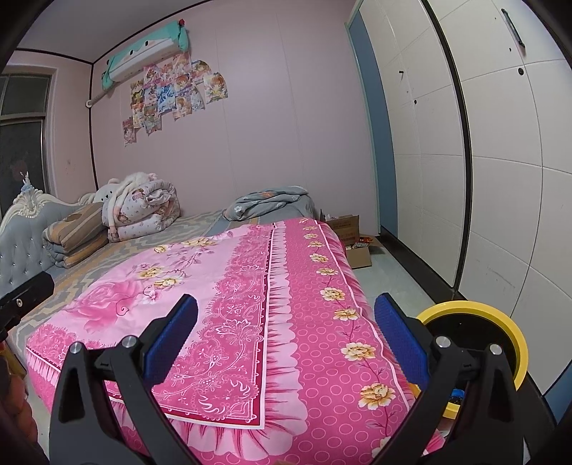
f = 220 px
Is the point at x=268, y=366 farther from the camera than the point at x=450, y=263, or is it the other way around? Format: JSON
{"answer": "point at x=450, y=263"}
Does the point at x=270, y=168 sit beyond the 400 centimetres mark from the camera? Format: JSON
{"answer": false}
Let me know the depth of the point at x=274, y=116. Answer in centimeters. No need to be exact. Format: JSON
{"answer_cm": 165}
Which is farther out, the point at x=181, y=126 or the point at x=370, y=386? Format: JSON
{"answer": "point at x=181, y=126"}
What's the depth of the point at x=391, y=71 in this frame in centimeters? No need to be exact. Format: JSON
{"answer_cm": 99}
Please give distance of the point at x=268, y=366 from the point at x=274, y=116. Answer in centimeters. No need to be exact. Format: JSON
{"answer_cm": 180}
